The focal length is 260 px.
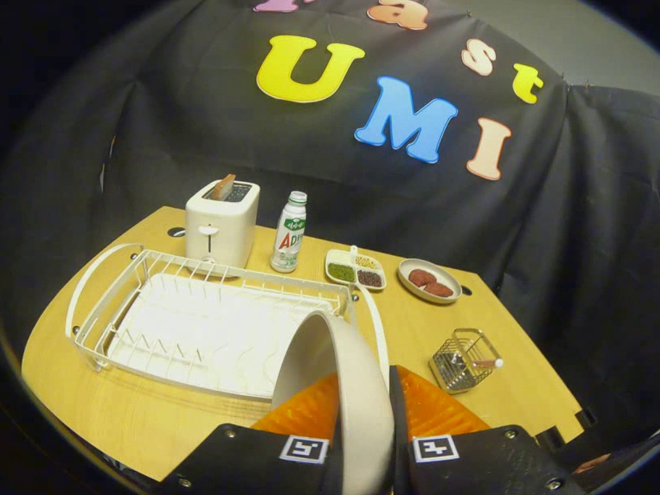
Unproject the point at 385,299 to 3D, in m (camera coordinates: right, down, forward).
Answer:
(0.128, 0.139, 0.600)

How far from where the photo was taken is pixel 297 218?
1.708ft

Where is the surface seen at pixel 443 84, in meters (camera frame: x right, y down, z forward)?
(0.375, -0.709, 0.734)

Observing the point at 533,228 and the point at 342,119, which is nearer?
the point at 342,119

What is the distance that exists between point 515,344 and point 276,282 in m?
0.597

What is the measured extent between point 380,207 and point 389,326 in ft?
1.841

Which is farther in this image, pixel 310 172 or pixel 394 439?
pixel 310 172

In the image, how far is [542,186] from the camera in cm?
89.3

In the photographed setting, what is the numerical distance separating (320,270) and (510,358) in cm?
51.9

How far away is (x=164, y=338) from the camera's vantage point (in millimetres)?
313

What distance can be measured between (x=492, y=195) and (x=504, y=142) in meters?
0.278

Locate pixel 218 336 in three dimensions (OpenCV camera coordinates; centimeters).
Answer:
(-17.4, 14.6, 35.3)

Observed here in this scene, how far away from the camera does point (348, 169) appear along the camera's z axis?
2.803 feet

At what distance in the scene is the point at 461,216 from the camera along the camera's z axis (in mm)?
968

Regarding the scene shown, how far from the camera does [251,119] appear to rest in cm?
71.8

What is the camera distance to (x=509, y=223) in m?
0.981

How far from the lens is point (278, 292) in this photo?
0.485 m

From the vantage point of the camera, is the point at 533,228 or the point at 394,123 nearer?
the point at 394,123

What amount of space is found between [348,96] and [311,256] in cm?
60.6

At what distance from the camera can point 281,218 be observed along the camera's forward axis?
1.736 feet

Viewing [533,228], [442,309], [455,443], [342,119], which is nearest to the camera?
[455,443]

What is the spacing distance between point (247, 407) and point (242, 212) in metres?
0.354

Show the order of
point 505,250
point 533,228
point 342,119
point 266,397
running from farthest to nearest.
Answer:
point 505,250 → point 533,228 → point 342,119 → point 266,397
